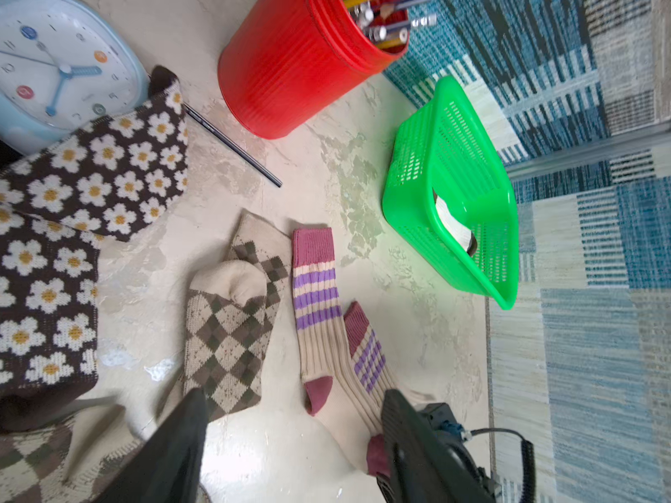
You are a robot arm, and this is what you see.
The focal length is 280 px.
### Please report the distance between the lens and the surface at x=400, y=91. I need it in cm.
Approximately 58.3 cm

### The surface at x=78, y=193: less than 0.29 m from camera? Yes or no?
Yes

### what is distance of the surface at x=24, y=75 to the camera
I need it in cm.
Approximately 14.3 cm

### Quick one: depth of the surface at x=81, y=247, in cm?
Approximately 17.6 cm

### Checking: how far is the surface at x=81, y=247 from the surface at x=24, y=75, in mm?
Approximately 100 mm

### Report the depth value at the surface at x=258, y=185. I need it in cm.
Approximately 29.3 cm

